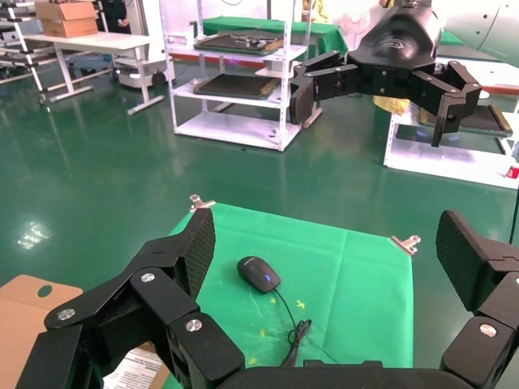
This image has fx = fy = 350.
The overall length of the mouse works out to 3.7 in.
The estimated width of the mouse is 2.1 in.
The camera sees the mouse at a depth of 28.7 in.
